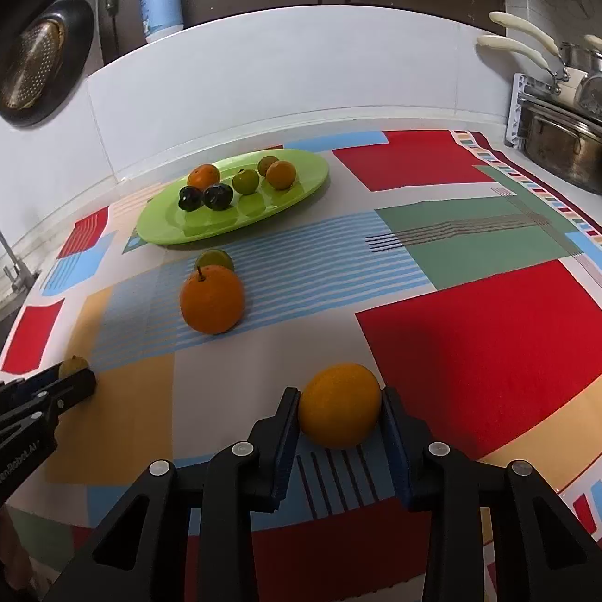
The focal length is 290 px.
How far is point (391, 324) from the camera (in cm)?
15.9
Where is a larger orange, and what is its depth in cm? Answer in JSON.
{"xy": [210, 297], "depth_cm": 14.1}
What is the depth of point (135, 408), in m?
0.129
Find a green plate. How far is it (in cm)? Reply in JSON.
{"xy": [162, 224], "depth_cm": 24.0}
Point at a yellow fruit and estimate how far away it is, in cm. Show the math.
Pixel: (341, 402)
Opposite edges: (298, 406), (380, 406)
Size in pixels = 380 − 298 = 82 px
True size ≈ 3.1 cm
Distance = focal length × true size ÷ size in pixels = 290 × 3.1 ÷ 82 = 11.0 cm
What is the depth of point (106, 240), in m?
0.272
